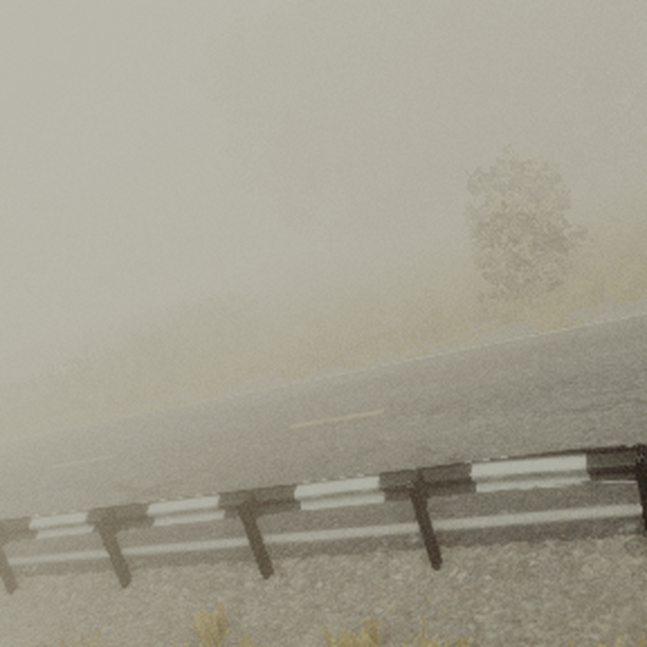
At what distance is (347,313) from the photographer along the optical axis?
73.8 ft

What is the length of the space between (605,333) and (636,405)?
3862 millimetres

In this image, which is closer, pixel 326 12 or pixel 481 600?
pixel 481 600

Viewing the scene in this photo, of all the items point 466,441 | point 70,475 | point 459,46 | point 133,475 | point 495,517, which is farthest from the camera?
point 459,46

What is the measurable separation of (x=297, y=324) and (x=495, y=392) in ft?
53.1

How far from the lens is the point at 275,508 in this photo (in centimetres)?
757

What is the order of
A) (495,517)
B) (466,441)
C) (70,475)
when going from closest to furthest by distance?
1. (495,517)
2. (466,441)
3. (70,475)

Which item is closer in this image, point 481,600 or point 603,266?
point 481,600

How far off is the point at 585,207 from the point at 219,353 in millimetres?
21215

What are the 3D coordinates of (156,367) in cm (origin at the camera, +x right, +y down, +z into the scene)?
(-508, 138, 2257)

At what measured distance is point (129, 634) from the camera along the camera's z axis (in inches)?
288

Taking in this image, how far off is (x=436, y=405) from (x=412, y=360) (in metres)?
4.06

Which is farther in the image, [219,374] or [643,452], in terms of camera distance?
[219,374]
